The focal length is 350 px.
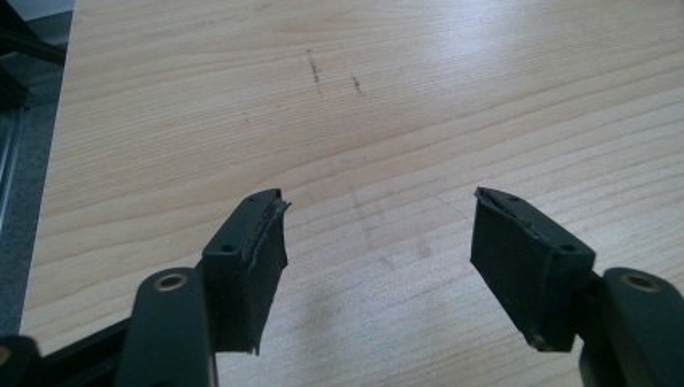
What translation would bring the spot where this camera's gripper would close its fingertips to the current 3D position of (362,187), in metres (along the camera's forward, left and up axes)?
(0.050, 0.001, 0.009)

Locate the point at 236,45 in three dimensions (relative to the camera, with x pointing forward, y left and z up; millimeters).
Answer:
(218, 65, 92)

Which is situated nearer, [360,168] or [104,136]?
[360,168]

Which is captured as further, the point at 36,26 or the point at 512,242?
the point at 36,26

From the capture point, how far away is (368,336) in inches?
5.15

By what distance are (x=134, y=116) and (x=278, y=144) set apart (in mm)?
87

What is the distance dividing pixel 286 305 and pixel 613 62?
0.214m

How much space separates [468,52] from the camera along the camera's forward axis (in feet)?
0.661

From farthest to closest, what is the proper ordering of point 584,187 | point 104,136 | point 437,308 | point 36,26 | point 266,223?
point 36,26, point 104,136, point 584,187, point 437,308, point 266,223

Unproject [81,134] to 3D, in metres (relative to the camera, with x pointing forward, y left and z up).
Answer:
(0.191, 0.143, 0.032)

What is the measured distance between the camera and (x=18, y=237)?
33.78 inches

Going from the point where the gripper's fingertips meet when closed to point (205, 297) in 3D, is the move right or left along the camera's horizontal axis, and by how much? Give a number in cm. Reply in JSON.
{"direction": "left", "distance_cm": 3.6}

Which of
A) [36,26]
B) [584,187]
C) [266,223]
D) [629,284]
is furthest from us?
[36,26]

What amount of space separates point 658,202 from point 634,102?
5.8cm

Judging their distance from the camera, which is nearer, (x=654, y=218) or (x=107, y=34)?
(x=654, y=218)

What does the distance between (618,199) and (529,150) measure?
0.041 meters

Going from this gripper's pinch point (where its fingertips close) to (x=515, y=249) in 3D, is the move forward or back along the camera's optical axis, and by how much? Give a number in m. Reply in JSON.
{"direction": "back", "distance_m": 0.031}

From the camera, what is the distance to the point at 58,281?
5.91 inches

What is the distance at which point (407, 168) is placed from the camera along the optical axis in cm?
16.6

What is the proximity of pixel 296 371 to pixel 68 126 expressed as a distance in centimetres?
18.4

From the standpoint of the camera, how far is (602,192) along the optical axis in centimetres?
15.3

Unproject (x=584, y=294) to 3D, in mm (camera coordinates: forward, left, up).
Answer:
(69, -48, -20)

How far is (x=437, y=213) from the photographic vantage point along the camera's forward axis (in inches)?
6.03

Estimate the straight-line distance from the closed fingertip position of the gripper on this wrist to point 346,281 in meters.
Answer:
0.042

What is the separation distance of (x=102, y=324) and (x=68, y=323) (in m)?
0.015

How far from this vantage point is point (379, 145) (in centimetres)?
17.3

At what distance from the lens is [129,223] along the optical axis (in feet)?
0.530
